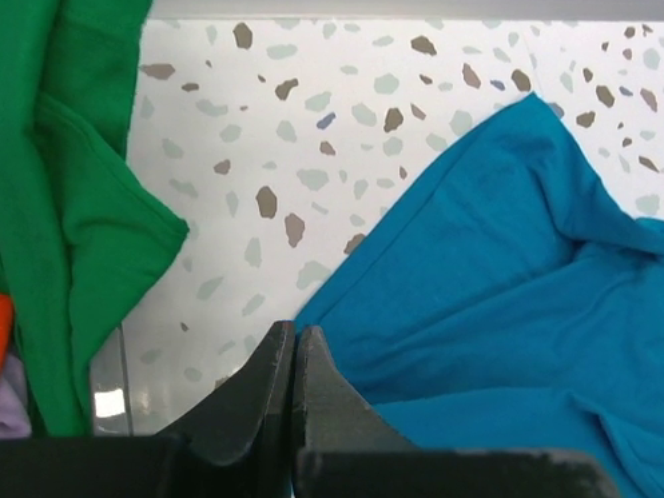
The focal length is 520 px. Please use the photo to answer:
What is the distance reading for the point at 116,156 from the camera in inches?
7.22

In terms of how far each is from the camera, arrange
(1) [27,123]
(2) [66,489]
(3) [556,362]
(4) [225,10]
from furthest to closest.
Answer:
(4) [225,10] > (3) [556,362] > (1) [27,123] > (2) [66,489]

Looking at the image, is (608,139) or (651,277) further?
(608,139)

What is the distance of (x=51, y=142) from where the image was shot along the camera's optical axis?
0.182 meters

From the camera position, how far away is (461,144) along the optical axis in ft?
1.149

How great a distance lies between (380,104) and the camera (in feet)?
1.144

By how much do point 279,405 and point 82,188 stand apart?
0.132 metres

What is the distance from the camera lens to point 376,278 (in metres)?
0.309

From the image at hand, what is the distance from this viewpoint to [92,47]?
17.9 cm

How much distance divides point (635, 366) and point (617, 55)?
0.245 metres

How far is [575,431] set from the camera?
30.6 centimetres

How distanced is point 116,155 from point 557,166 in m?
0.289

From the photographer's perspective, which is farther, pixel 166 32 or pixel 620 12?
pixel 620 12

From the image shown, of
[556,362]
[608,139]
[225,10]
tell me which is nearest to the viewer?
[556,362]

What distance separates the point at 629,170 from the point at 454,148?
139mm

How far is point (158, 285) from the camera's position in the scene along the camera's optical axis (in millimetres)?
283

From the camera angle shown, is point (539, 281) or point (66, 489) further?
point (539, 281)

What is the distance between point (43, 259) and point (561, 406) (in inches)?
11.25

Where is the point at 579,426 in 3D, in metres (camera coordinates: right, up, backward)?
(0.146, -0.105, -0.308)

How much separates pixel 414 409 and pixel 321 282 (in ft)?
0.289

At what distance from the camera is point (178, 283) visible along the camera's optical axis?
0.937 feet

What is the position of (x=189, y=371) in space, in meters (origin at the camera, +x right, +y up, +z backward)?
(-0.075, -0.065, -0.273)

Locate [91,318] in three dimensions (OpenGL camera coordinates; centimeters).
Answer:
(-8.7, -2.5, -18.6)
